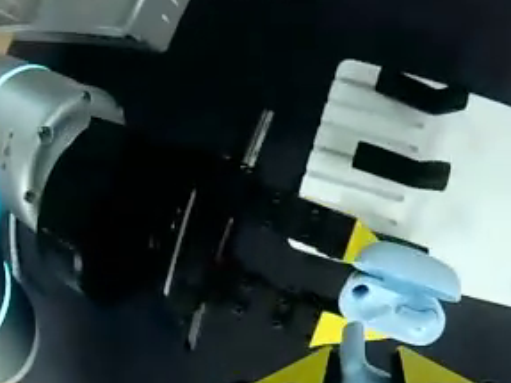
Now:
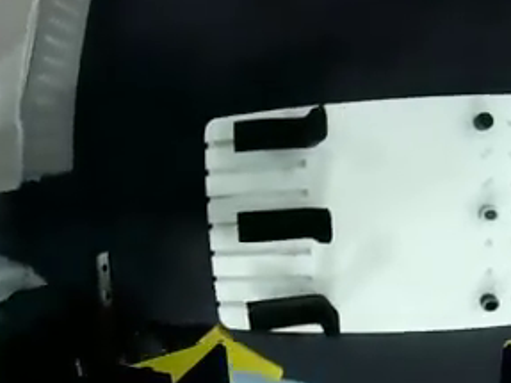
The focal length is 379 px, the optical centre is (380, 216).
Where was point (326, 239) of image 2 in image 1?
[439, 187]
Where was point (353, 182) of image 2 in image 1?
[462, 155]
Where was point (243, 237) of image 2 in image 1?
[356, 164]
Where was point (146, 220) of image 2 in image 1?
[240, 121]
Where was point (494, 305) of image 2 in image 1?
out of view
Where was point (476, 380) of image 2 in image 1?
[495, 356]
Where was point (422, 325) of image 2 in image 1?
[472, 292]
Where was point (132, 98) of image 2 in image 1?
[266, 10]
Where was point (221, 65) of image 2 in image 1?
[369, 18]
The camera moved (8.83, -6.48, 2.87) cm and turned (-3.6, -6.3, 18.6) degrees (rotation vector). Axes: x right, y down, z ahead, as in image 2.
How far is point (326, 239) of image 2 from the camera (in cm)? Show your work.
Same point in image 1: (439, 187)
Lens distortion: small
Without the rotation = (439, 187) rotated by (3.6, 6.3, -18.6) degrees = (466, 138)
Shift in x = 466 - 326 = 140 px
Pixels from centre = 466 - 380 = 86 px
Depth = (focal length × move right - pixels from centre × move ahead) / shift = (379 × 8.83 - 86 × 2.87) / 140 = (3346.57 - 246.82) / 140 = 3099.75 / 140 = 22.1 cm
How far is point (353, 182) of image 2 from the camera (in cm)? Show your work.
Same point in image 1: (462, 155)
Lens distortion: small
Without the rotation = (462, 155) rotated by (3.6, 6.3, -18.6) degrees = (479, 98)
Shift in x = 479 - 353 = 126 px
Pixels from centre = 479 - 380 = 99 px
Depth = (focal length × move right - pixels from centre × move ahead) / shift = (379 × 8.83 - 99 × 2.87) / 126 = (3346.57 - 284.13) / 126 = 3062.44 / 126 = 24.3 cm
